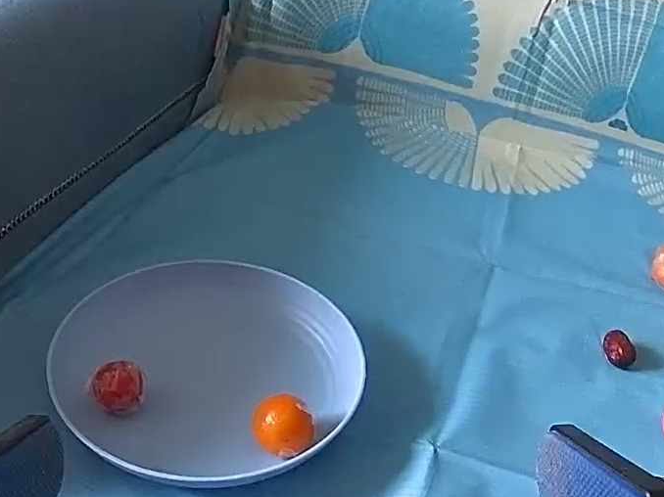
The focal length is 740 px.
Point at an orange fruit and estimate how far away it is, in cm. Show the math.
Position in the image: (283, 422)
Edges: (269, 397), (297, 453)
Size in the image = sqrt((297 - 269)^2 + (453 - 397)^2) = 63 px
Physical size ≈ 3.6 cm
Distance from the camera = focal length * physical size / size in the image = 740 * 3.6 / 63 = 42.3 cm
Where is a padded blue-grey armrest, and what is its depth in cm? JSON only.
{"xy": [26, 95], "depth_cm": 54.3}
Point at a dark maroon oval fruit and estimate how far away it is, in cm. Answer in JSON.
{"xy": [620, 351], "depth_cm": 49.2}
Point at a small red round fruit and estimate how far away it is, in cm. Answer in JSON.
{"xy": [114, 386], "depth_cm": 42.1}
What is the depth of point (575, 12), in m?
0.72
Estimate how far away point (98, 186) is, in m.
0.64
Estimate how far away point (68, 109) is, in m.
0.58
